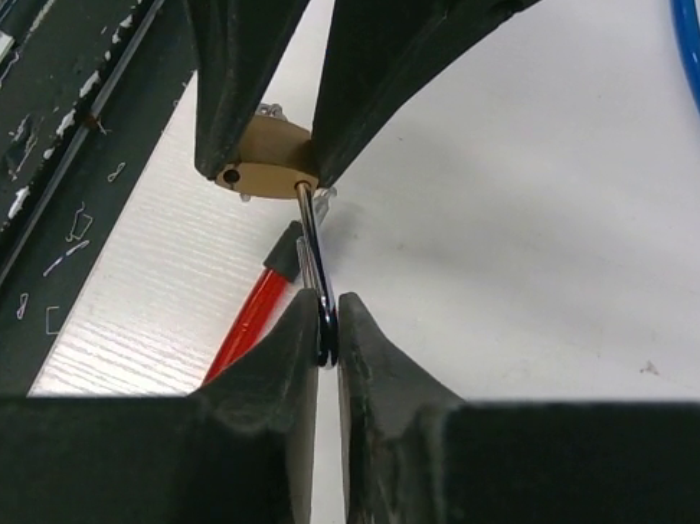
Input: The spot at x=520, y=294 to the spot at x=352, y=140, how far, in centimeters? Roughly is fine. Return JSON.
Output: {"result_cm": 16}
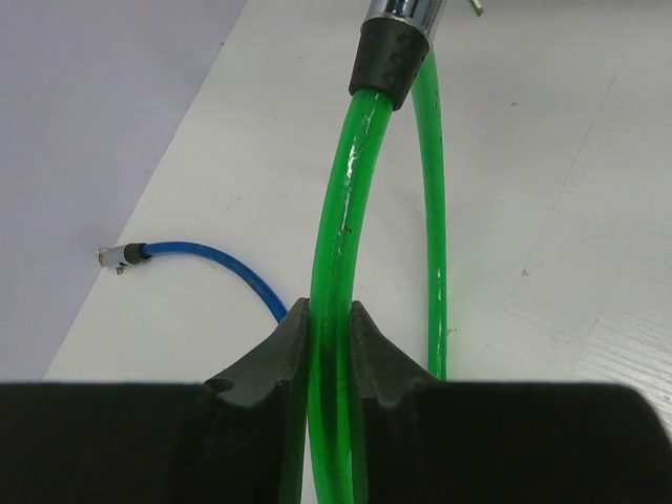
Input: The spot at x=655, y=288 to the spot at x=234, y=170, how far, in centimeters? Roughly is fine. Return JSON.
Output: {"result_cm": 38}
